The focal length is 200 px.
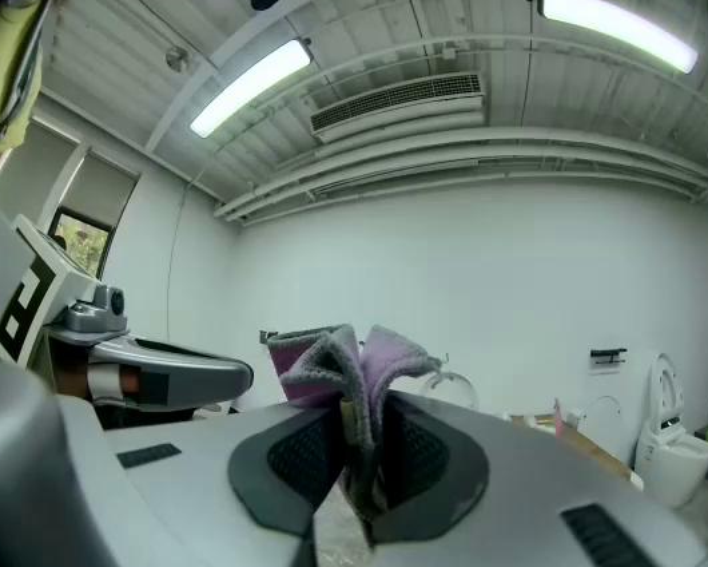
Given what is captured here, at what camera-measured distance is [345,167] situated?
1.67m

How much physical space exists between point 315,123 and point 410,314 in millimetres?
1668

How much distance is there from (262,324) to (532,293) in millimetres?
2494

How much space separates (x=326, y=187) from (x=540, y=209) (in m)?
1.97

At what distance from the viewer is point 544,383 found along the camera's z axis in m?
0.92

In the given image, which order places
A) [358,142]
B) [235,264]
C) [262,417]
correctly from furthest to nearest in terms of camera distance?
[235,264], [358,142], [262,417]

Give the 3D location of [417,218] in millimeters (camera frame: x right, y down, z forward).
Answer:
(540, -561, 1644)

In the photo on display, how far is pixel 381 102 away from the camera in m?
1.14

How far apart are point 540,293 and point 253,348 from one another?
2.72 meters

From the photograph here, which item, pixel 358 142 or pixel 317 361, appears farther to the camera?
pixel 358 142

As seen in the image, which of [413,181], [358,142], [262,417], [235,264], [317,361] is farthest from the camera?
[235,264]

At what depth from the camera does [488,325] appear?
1.20 m

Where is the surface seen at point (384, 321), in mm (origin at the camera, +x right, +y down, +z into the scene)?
(233, 296, 1536)

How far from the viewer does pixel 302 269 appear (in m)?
2.05

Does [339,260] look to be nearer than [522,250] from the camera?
No

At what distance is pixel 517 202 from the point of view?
1.29 meters

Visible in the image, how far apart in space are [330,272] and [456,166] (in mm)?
1476

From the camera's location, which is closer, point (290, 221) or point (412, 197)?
point (412, 197)

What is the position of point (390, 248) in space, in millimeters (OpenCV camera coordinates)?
(310, -302, 1681)

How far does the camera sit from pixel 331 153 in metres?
1.55

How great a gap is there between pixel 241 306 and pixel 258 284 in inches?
15.77

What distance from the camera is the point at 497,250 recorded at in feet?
4.22

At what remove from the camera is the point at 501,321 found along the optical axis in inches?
45.75
